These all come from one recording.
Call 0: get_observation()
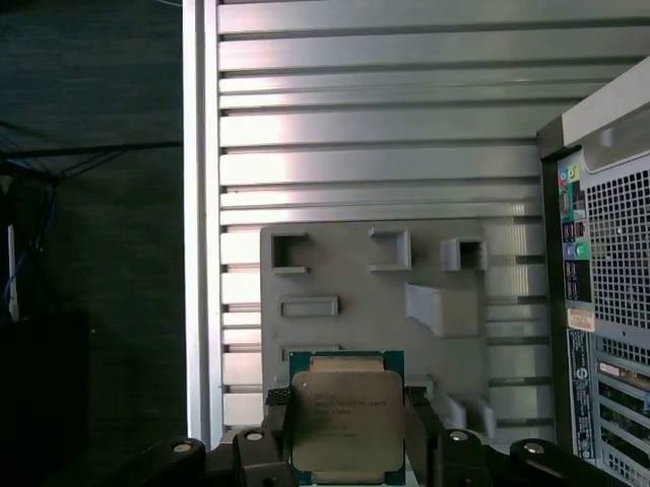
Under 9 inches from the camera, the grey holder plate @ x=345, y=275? nope
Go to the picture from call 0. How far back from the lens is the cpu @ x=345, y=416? 6.0 inches
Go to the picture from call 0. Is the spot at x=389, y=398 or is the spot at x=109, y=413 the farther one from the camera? the spot at x=109, y=413
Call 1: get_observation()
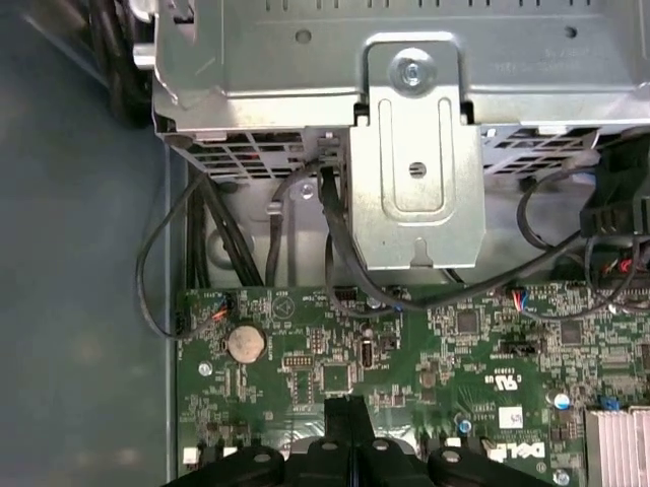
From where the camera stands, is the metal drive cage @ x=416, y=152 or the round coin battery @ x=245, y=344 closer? the metal drive cage
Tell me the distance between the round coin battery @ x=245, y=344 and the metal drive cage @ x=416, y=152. 5.3 inches
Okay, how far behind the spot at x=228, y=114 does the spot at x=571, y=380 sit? 2.9 inches
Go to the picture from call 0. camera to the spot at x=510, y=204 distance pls 15.7 inches
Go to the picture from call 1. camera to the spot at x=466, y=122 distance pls 5.9 inches
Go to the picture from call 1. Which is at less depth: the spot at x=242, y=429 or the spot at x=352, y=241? the spot at x=352, y=241
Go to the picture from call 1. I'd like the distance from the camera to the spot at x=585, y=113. 5.9 inches
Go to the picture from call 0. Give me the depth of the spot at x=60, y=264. 49.5 inches
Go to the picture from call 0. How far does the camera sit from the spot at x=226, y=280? 15.9 inches
